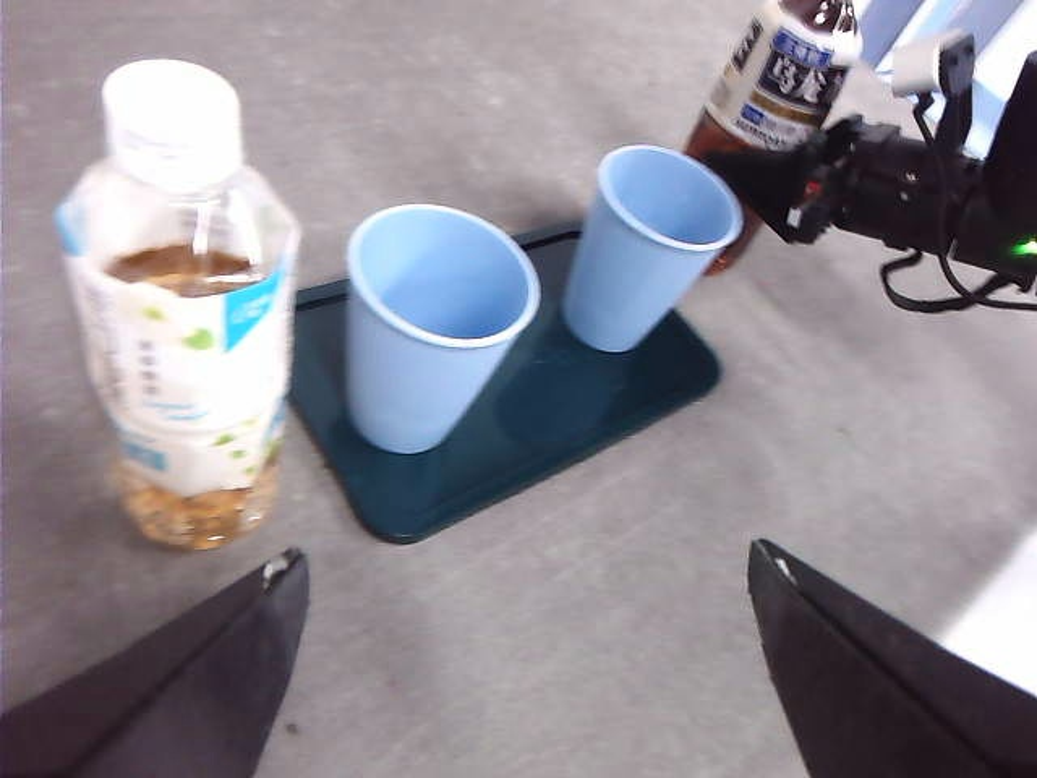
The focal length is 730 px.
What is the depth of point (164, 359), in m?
0.216
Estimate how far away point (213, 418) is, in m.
0.245
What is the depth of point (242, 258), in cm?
21.0
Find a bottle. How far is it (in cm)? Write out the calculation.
Location: (179, 239)
Edge pixels: (81, 324), (292, 279)
Apparent size = √((292 - 81)² + (324 - 279)²) = 216 px
True size ≈ 6.2 cm
Distance from the camera = focal length × true size / apparent size = 730 × 6.2 / 216 = 21.0 cm
